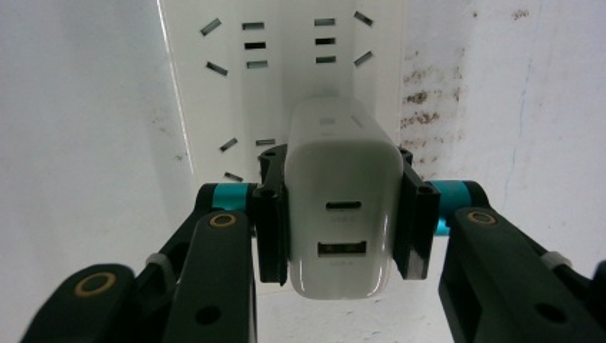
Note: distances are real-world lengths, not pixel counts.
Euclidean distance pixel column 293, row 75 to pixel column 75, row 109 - 0.099 m.
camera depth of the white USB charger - 0.084 m.
